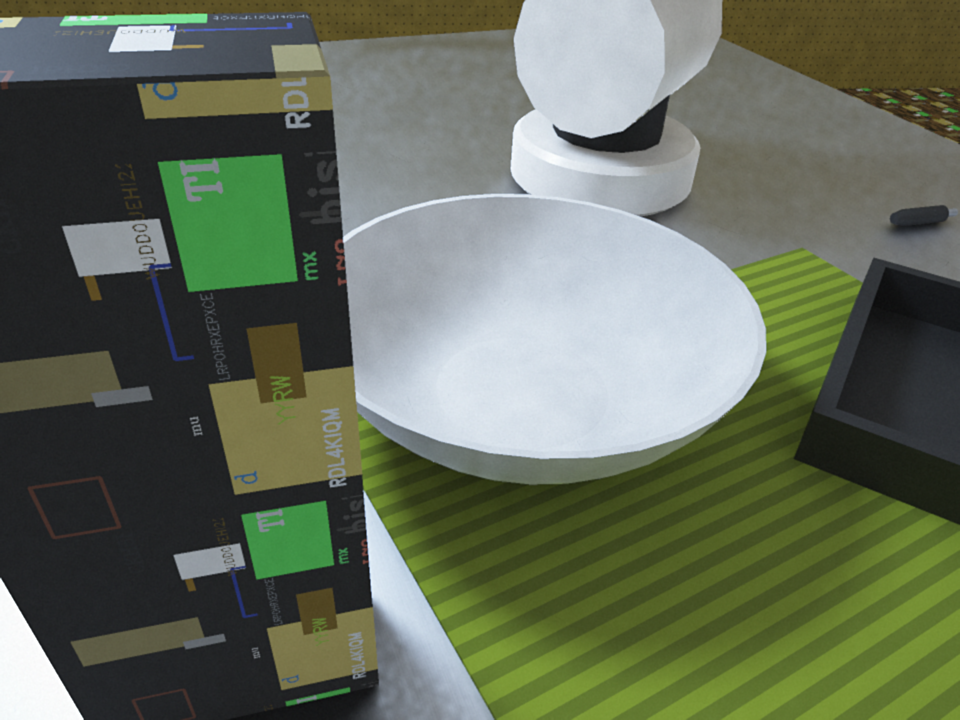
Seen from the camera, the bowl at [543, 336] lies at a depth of 368mm.
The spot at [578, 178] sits 470mm from the camera.
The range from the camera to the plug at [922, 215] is 489mm.
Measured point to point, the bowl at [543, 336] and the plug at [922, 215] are 298mm apart.
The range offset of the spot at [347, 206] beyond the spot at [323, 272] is 346mm.
